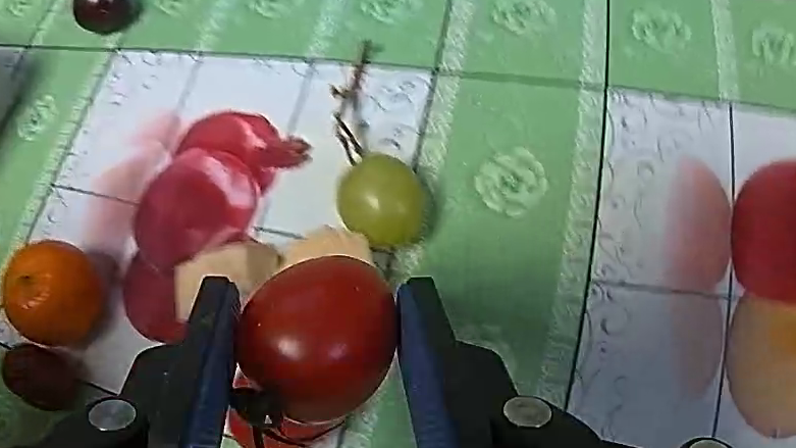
the green fruit located at column 378, row 194 measured width = 1.1 inches
measured depth of the green fruit located at column 378, row 194 = 7.1 inches
